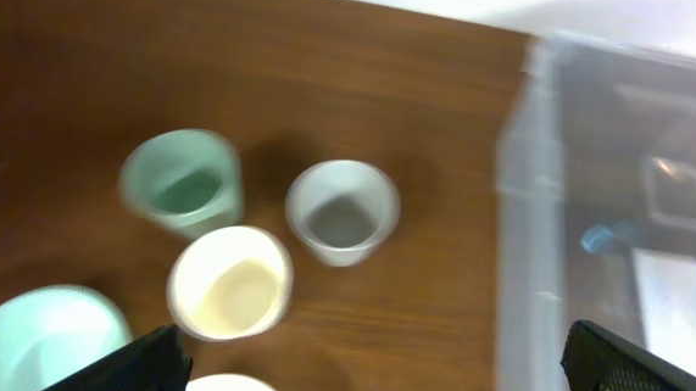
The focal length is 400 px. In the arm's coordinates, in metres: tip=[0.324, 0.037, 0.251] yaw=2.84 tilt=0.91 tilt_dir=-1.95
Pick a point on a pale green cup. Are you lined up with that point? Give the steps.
Pale green cup: pixel (179, 180)
Where the gripper would land if lowered vertically: (345, 379)
Offset right in the image ≈ -0.157 m
Offset up in the image ≈ 0.162 m
Image right, in the arm's axes = (cos(yaw), sin(yaw)) = (cos(2.84), sin(2.84)) = (-0.955, 0.297)
Image up, in the arm's axes = (-sin(yaw), cos(yaw)) = (-0.297, -0.955)
Move = offset right · image right + offset up · image up = -0.157 · (-0.955, 0.297) + 0.162 · (-0.297, -0.955) = (0.102, -0.201) m
Goal = tip + move = (0.324, 0.037) + (0.102, -0.201) = (0.426, -0.164) m
Distance to move = √(0.102² + (-0.201)²) = 0.225 m
Lined up (within 0.02 m)? 0.225 ≥ 0.02, so no
